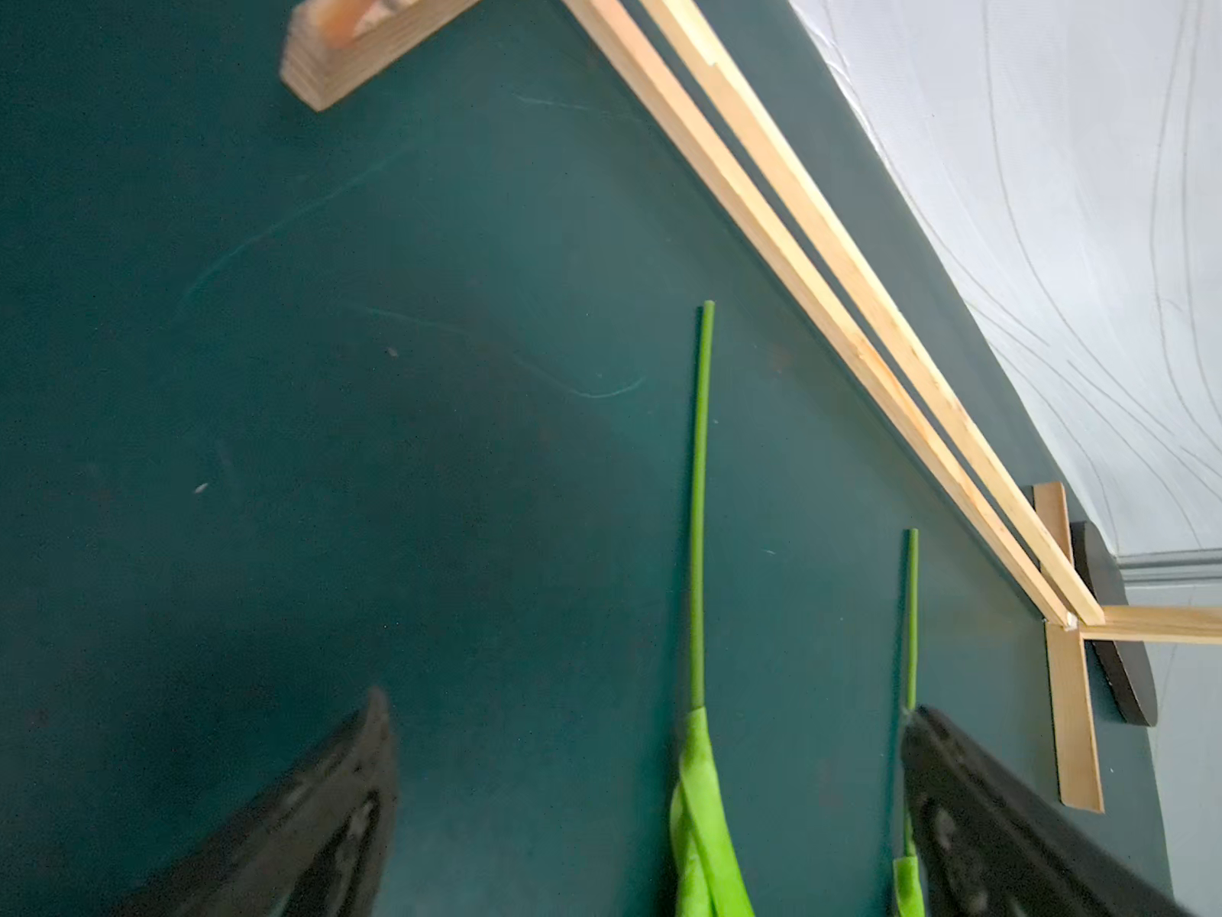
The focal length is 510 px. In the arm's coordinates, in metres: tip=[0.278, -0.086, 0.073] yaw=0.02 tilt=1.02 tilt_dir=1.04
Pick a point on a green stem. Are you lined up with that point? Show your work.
Green stem: pixel (708, 310)
Going straight down, the gripper lands at: (502, 703)
Offset right in the image ≈ 0.083 m
Offset up in the image ≈ 0.149 m
Image right, in the arm's axes = (cos(yaw), sin(yaw)) = (cos(0.02), sin(0.02)) = (1.000, 0.020)
Image up, in the arm's axes = (-sin(yaw), cos(yaw)) = (-0.020, 1.000)
Move = offset right × image right + offset up × image up = 0.083 × (1.000, 0.020) + 0.149 × (-0.020, 1.000) = (0.080, 0.151) m
Target = tip + move = (0.278, -0.086) + (0.080, 0.151) = (0.358, 0.065) m
Length of the move = √(0.080² + 0.151²) = 0.171 m
Lined up (within 0.02 m)? 0.171 ≥ 0.02, so no
